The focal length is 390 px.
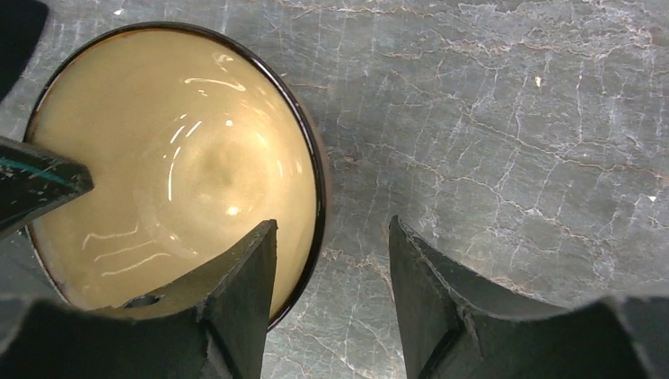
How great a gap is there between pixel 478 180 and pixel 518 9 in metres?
0.095

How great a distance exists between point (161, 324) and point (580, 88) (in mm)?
221

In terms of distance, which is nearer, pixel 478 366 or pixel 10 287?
pixel 478 366

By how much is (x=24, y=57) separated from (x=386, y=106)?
0.850 ft

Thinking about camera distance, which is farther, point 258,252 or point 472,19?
point 472,19

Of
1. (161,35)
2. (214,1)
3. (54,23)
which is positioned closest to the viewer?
(161,35)

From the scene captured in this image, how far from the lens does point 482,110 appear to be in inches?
8.15

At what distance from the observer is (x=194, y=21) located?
9.75 inches

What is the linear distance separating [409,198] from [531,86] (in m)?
0.087

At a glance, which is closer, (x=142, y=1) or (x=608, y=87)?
(x=608, y=87)

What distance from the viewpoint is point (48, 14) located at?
0.273 meters

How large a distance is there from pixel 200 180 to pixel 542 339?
0.605ft

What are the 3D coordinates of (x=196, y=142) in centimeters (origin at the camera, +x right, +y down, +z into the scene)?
(-7.0, -2.4, 19.6)

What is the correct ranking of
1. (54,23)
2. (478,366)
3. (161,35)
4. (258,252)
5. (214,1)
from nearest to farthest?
1. (478,366)
2. (258,252)
3. (161,35)
4. (214,1)
5. (54,23)

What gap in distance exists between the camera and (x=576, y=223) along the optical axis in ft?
0.638

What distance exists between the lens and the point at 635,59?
0.193 m

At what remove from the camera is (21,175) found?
14.9cm

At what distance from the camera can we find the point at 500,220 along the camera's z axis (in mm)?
202

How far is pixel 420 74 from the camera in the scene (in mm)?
215

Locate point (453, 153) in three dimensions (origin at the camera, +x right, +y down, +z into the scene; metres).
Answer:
(0.064, -0.020, 0.209)

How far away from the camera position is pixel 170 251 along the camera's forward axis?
0.193m

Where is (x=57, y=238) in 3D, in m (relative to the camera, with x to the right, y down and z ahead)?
(-0.121, 0.021, 0.169)

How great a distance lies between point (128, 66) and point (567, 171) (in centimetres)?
21.0
